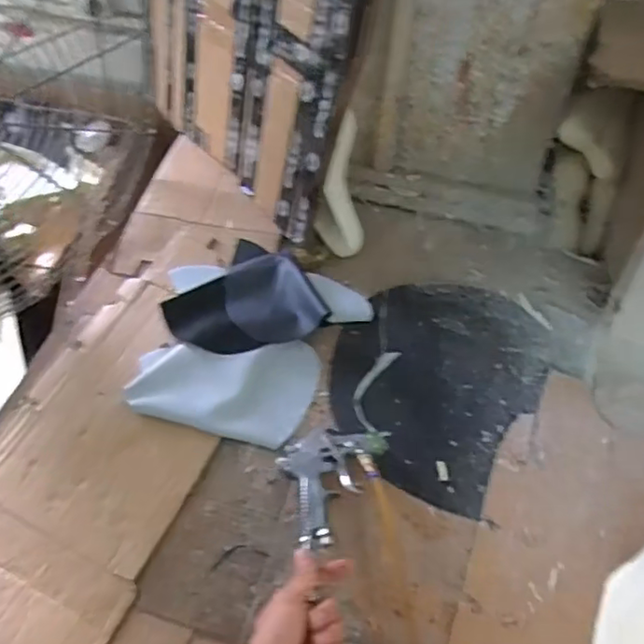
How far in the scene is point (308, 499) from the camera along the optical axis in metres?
0.699

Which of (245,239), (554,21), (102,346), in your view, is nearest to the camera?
(554,21)

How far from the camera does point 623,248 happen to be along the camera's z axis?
3.093ft

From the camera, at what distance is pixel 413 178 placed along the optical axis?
1015 millimetres

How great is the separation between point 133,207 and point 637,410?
0.821 metres

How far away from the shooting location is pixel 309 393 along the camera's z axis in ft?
2.735

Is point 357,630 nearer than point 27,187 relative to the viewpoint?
Yes

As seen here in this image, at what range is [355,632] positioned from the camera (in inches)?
26.53

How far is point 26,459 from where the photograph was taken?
0.777m

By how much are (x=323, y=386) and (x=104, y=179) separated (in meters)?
0.776

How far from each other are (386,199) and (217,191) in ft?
0.944

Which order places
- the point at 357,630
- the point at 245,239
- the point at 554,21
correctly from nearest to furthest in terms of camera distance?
1. the point at 357,630
2. the point at 554,21
3. the point at 245,239

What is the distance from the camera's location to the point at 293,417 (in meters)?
0.808

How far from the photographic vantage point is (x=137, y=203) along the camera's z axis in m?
1.019

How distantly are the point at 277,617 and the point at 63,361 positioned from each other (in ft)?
1.590

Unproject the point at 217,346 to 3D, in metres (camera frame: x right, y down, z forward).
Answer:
(-0.145, 0.034, 0.860)

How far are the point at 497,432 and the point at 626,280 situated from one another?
28.7 centimetres

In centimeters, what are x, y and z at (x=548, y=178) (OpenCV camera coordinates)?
(35.4, -22.4, 97.1)

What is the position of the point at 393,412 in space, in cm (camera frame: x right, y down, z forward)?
(9.6, 12.1, 83.0)

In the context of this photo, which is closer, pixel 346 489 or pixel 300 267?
pixel 346 489

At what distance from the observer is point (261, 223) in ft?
3.276

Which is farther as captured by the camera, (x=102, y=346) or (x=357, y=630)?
(x=102, y=346)

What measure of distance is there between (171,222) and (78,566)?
1.727 feet
